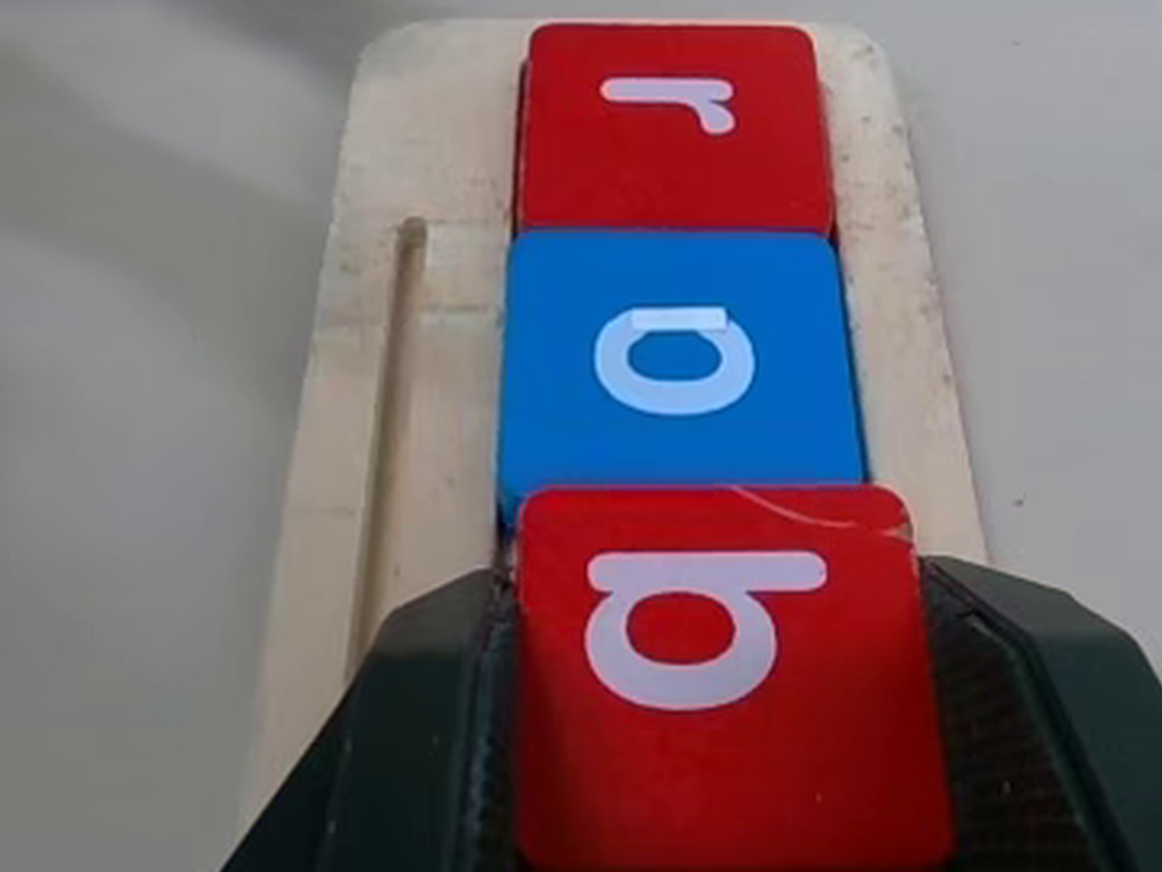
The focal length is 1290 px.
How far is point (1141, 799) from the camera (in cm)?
6.6
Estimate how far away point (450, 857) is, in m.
0.064
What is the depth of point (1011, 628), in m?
0.080
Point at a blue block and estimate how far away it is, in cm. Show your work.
Location: (669, 360)
Opposite edges: (506, 378), (846, 340)
Size in pixels = √((846 - 506)² + (378 - 340)²) = 342 px
Physical size ≈ 3.1 cm
Distance from the camera = focal length × physical size / size in pixels = 1290 × 3.1 / 342 = 11.7 cm
